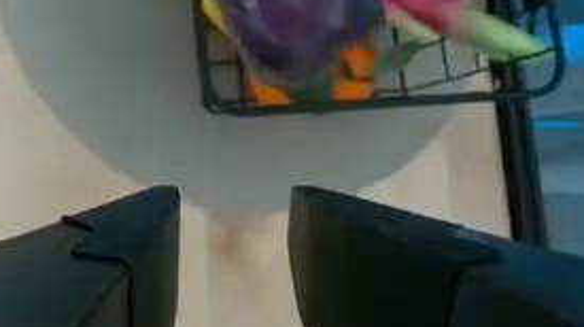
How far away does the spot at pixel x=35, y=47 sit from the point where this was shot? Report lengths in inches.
17.5

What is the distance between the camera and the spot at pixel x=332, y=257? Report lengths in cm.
9.2

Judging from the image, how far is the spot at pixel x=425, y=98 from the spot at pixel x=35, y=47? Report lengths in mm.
263

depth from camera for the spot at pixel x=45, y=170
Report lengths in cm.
43.9

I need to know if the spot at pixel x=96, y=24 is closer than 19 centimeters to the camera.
nope

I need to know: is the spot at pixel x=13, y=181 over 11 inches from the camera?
yep

